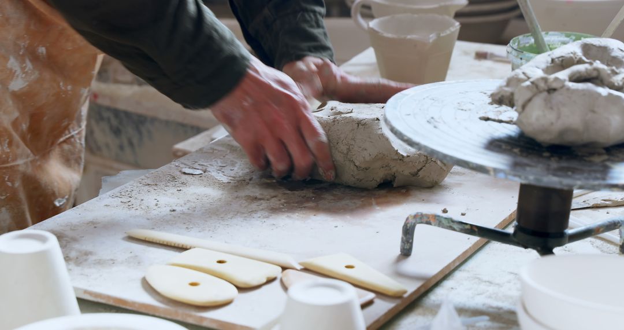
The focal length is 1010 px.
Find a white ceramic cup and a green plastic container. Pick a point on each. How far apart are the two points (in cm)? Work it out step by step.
White ceramic cup: at (413, 46), depth ≈ 142.7 cm
Green plastic container: at (530, 48), depth ≈ 138.5 cm
Gap across the image ≈ 15.4 cm
Depth gap = 142.7 - 138.5 = 4.2 cm
Straight-line distance = sqrt(gap across the image^2 + depth gap^2) = sqrt(15.4^2 + 4.2^2) = 16.0 cm
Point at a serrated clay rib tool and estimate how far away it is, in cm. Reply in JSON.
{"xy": [215, 246], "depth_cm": 103.9}
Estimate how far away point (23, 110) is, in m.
1.239
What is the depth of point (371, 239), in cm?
107.0
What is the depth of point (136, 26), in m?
1.076
